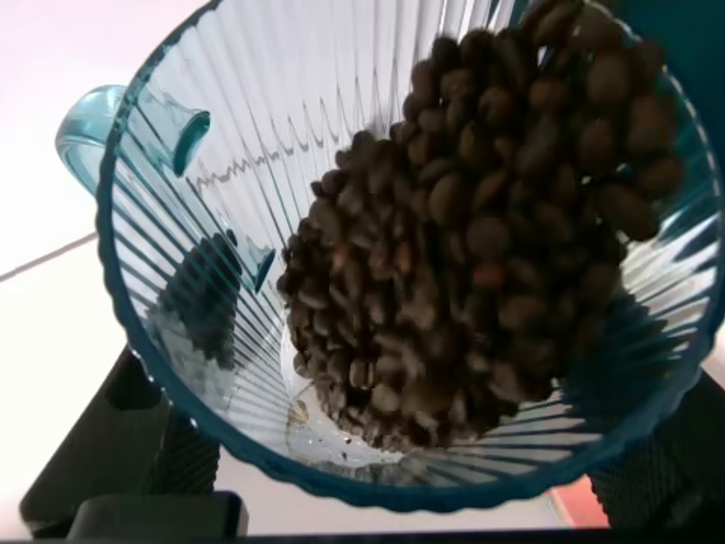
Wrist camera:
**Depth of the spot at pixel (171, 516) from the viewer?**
63 millimeters

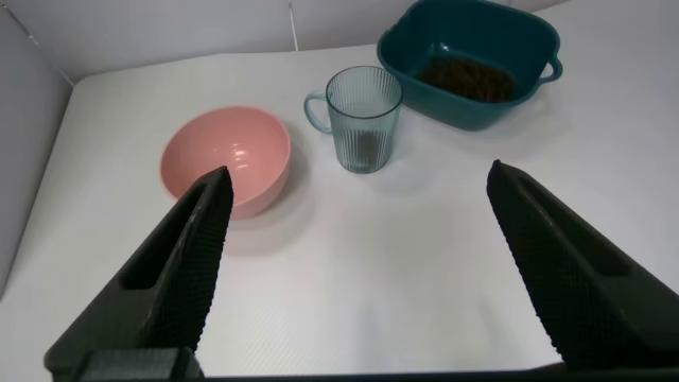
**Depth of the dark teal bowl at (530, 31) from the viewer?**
463 millimeters

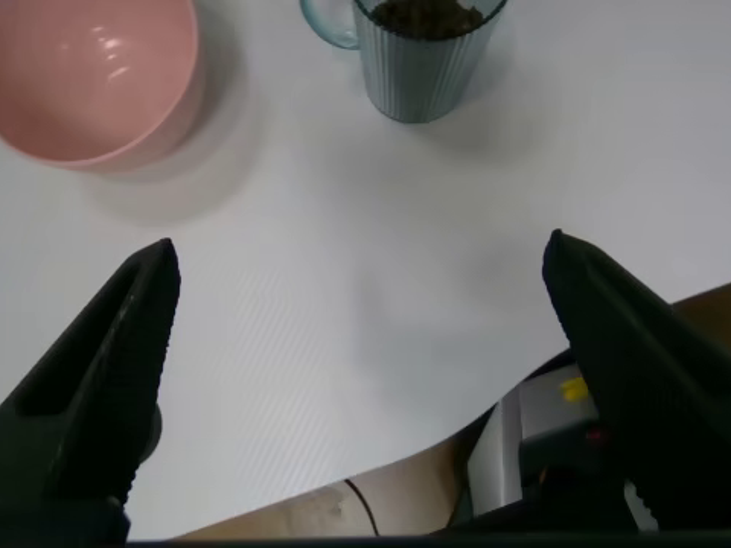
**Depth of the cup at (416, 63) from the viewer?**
264 millimeters

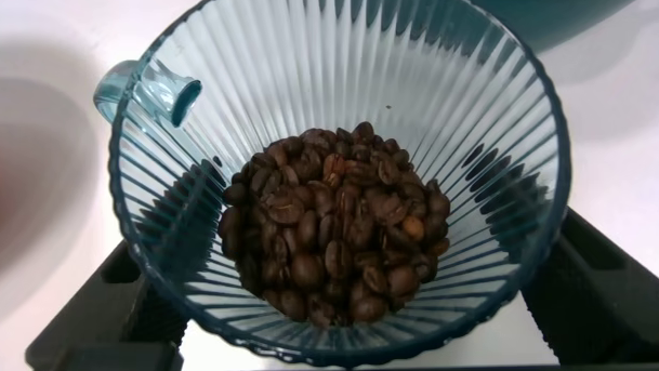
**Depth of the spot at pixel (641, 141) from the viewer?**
178 millimeters

